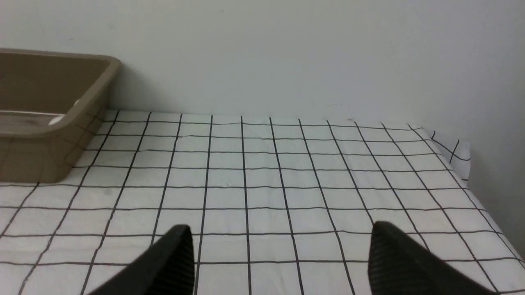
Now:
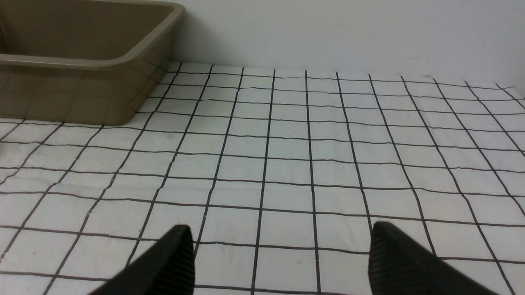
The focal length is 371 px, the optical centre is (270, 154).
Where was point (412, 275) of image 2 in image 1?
on the gripper
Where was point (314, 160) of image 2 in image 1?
[249, 209]
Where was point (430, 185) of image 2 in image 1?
[350, 227]
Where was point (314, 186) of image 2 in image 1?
[249, 235]
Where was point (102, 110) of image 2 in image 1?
[37, 170]
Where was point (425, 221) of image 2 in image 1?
[346, 262]
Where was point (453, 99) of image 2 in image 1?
[371, 141]
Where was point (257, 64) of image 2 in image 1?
[195, 110]
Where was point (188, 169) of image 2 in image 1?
[127, 226]
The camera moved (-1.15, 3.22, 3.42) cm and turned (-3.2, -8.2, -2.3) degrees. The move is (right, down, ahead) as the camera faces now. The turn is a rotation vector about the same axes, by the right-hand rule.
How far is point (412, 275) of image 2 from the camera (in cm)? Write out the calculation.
In image 1: it moves with the camera, so can't triangulate
Depth by eye ~ 8.9 cm
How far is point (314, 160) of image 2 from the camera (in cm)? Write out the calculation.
In image 1: (249, 209)
Lens distortion: small
With the camera's turn undone = (249, 209) rotated by (3.2, 8.2, 2.3) degrees = (300, 188)
Shift in y = 188 - 160 = 28 px
Pixels from centre = 188 - 154 = 34 px
Depth = (focal length * move down - pixels from centre * move ahead) / shift = (371 * 3.22 - 34 * 3.42) / 28 = (1194.62 - 116.28) / 28 = 1078.34 / 28 = 38.5 cm
